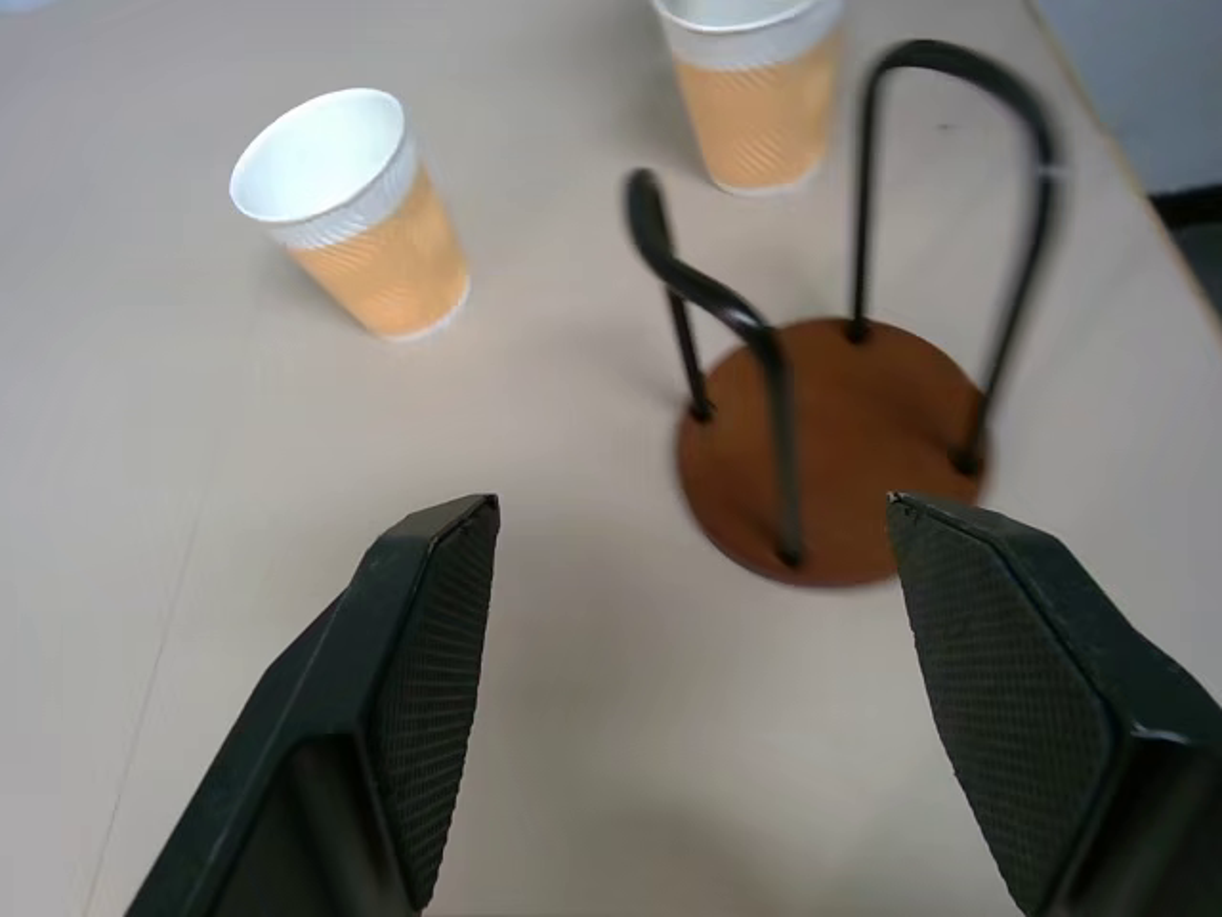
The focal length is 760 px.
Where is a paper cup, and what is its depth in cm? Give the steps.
Pixel: (333, 180)
Endpoints: (309, 274), (419, 157)
Size in pixels = √((419 − 309)² + (274 − 157)²) = 161 px
Physical size ≈ 6.5 cm
Distance = focal length × physical size ÷ size in pixels = 760 × 6.5 ÷ 161 = 30.7 cm
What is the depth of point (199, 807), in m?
0.057
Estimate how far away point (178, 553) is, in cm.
32.2
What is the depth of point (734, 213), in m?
0.337
